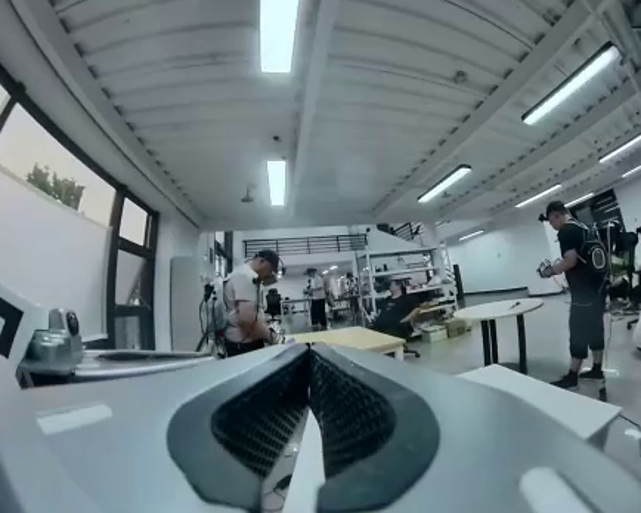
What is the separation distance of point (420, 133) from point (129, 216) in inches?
146.19

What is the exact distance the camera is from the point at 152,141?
178.5cm

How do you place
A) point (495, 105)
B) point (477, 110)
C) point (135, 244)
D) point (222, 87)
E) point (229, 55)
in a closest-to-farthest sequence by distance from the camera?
point (229, 55) < point (222, 87) < point (495, 105) < point (477, 110) < point (135, 244)

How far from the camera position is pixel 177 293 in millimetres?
2686

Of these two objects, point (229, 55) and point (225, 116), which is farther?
point (225, 116)

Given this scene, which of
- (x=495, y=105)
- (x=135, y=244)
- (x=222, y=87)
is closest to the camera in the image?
(x=222, y=87)

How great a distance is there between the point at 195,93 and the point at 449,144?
108.48 inches

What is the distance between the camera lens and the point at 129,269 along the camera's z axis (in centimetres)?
226.9

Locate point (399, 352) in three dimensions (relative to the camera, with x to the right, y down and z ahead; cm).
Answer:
(56.5, 69.4, 150.5)

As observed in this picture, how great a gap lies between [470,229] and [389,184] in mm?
2314

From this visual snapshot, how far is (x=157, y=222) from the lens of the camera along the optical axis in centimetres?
283.1

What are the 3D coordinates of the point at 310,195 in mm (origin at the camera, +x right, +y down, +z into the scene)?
(-161, -1018, 3635)

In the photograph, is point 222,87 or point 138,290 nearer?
point 222,87

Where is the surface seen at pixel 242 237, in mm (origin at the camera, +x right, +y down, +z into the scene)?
(-1678, -403, 4635)

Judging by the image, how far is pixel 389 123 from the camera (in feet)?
6.71

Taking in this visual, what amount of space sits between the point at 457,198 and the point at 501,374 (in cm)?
412.5

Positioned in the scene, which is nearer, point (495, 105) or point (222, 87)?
point (222, 87)

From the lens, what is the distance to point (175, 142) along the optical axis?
1895 millimetres

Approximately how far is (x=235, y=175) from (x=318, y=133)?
1261mm

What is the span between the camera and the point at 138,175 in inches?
76.24

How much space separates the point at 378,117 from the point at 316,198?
1.97 metres

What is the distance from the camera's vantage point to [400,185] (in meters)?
3.47

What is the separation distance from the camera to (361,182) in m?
3.34
